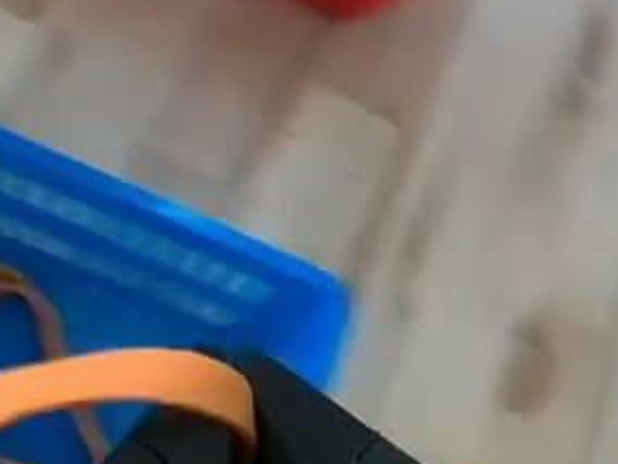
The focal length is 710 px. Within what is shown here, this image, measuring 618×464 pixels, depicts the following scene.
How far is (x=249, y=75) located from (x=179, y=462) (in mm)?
185

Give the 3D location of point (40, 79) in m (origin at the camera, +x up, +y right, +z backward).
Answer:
(0.047, -0.083, -0.208)

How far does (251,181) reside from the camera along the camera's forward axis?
0.749 ft

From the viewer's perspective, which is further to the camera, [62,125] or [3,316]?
[62,125]

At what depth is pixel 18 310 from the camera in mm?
184

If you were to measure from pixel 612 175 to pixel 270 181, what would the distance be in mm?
132

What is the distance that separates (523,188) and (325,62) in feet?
0.273

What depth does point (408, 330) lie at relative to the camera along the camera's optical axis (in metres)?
0.238

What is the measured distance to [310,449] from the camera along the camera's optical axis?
0.072 m

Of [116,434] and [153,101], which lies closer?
[116,434]

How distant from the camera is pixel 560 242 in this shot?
0.269m

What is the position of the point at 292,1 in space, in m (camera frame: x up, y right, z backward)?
(0.079, -0.007, -0.250)

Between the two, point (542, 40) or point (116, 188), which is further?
point (542, 40)

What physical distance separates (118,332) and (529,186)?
156mm

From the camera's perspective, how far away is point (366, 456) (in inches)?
2.86

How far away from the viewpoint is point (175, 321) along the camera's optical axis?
0.664 ft

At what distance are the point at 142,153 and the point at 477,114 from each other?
122mm

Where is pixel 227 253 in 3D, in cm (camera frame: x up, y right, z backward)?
(-0.5, -1.9, -16.5)

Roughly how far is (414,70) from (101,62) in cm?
11.0

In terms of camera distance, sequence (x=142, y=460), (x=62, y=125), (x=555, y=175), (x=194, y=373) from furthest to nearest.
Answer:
1. (x=555, y=175)
2. (x=62, y=125)
3. (x=194, y=373)
4. (x=142, y=460)

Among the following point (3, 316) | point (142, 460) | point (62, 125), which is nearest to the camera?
point (142, 460)

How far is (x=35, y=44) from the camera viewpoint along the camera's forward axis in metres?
0.210

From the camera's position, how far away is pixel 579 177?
0.279m
